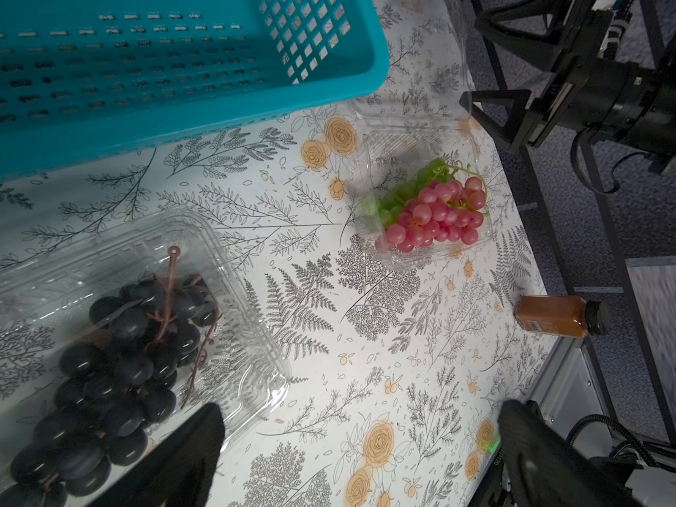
**Question:** Quick one: is the dark grapes at pixel x=123, y=359 leftward of the tool tip? Format: JSON
**Answer:** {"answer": true}

**Question:** Quick one: is the small bottle at pixel x=557, y=316 leftward of the tool tip? Format: JSON
**Answer:** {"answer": false}

**Question:** What's the approach distance from the fingertips to the dark grapes at pixel x=123, y=359 (m)? Format: JSON
**Answer:** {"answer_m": 0.057}

